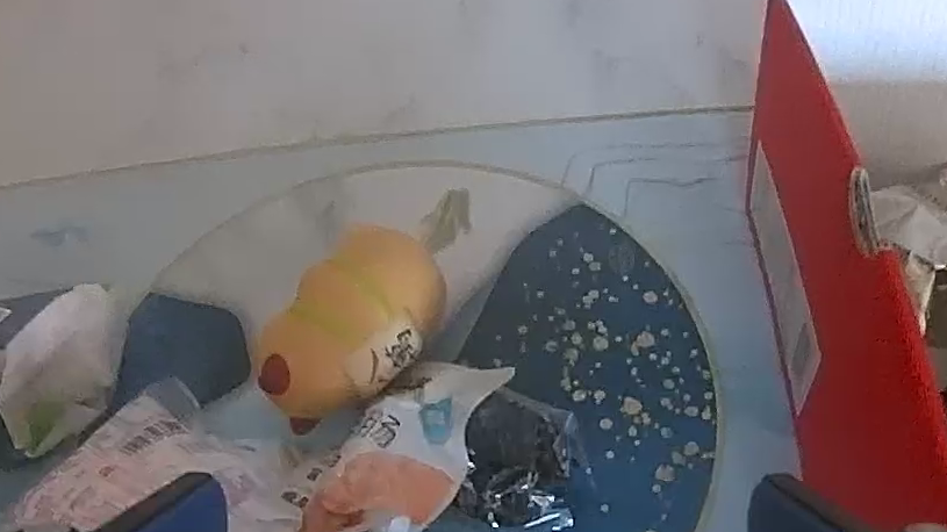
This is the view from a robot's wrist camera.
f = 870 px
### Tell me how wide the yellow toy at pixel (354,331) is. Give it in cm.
approximately 4.7 centimeters

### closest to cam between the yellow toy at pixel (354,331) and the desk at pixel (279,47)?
the yellow toy

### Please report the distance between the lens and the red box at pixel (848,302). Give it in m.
approximately 0.221 meters

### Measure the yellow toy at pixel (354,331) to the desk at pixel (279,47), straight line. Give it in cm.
approximately 24.2 centimeters

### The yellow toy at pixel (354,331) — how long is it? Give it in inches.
approximately 2.9 inches

